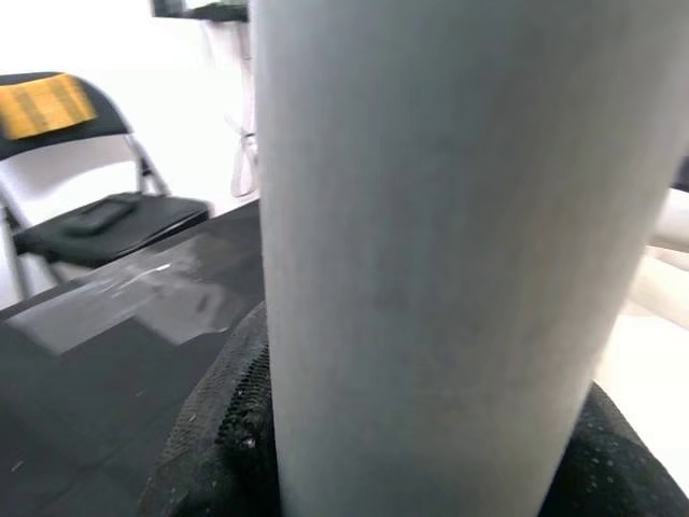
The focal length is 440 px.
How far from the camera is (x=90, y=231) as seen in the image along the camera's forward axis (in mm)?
860

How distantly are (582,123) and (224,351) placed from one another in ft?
0.18

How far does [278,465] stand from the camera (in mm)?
61

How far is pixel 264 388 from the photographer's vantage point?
0.198ft

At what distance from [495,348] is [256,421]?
0.106 ft

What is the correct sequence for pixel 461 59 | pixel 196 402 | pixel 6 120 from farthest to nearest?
pixel 6 120
pixel 196 402
pixel 461 59

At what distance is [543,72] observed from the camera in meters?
0.04

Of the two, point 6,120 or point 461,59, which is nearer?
point 461,59

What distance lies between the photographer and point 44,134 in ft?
2.88

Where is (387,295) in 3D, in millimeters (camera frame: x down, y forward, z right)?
(5, 47, 5)

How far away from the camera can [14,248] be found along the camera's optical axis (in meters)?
0.88

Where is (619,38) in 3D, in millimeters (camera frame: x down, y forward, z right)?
(-18, 36, 23)

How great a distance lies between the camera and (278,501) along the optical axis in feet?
0.20

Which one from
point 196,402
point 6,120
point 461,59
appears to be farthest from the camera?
point 6,120

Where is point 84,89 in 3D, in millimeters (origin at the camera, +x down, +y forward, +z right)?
(-344, 916, -551)

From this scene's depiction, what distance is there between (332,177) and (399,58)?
0.041 ft

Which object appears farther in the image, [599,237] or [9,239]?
[9,239]

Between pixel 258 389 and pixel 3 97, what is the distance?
1040 millimetres

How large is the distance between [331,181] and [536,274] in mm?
23

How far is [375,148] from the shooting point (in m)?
0.04

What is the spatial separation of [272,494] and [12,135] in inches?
40.59

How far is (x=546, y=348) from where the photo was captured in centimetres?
5.0

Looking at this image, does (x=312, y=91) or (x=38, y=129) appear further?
(x=38, y=129)
